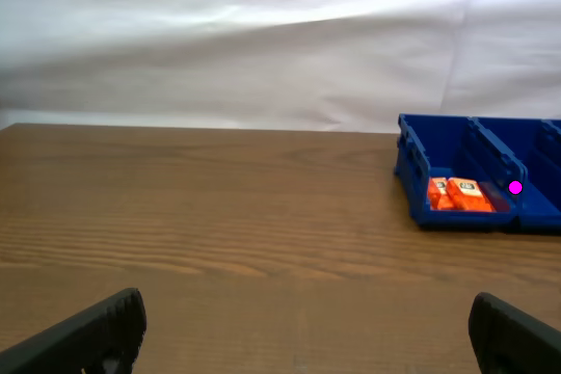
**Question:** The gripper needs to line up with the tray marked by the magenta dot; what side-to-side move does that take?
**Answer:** right by 8 in

